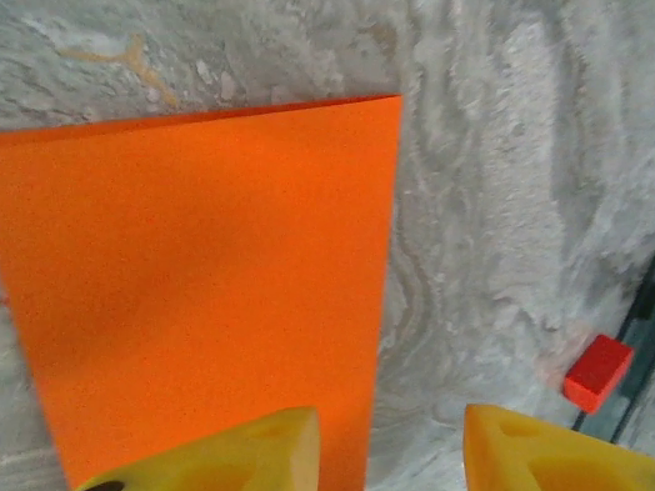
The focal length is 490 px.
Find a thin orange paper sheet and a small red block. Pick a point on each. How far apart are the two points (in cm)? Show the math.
Thin orange paper sheet: at (191, 262), depth ~ 10.8 cm
Small red block: at (591, 379), depth ~ 39.8 cm
Difference across the image ~ 23.7 cm
Depth difference = 39.8 - 10.8 = 29.0 cm
Distance = sqrt(difference across the image**2 + depth difference**2) = sqrt(23.7**2 + 29.0**2) = 37.5 cm
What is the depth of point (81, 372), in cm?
10.2
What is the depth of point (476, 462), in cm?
8.0
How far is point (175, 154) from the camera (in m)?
0.10
